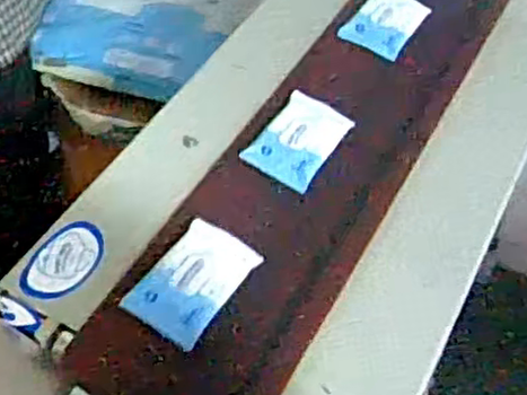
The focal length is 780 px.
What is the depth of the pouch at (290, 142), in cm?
101.2
